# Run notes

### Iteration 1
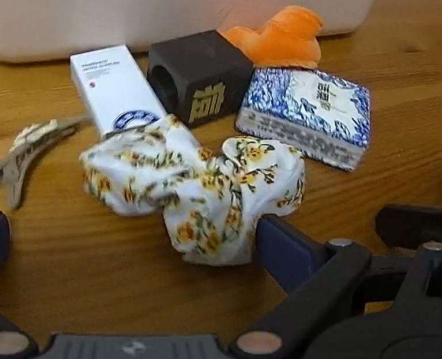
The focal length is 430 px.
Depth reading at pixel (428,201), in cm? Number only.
20.7

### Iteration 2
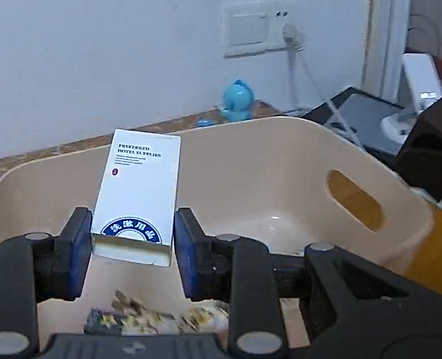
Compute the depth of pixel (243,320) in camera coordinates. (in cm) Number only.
7.4
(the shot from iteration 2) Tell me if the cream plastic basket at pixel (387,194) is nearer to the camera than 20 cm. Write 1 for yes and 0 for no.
0
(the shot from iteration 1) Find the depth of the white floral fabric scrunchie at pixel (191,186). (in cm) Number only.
14.7
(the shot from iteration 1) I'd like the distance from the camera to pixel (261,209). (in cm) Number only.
15.6
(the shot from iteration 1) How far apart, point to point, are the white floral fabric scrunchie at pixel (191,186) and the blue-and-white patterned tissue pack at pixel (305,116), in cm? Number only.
7.5
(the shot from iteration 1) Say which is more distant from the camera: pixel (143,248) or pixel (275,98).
pixel (275,98)
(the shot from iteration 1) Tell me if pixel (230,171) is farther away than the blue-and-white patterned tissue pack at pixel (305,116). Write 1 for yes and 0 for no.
0
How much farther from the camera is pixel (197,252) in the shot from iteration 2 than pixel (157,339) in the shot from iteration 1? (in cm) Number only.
4.9
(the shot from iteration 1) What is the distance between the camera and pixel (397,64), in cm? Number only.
29.0
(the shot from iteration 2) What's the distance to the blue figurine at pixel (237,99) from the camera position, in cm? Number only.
62.5
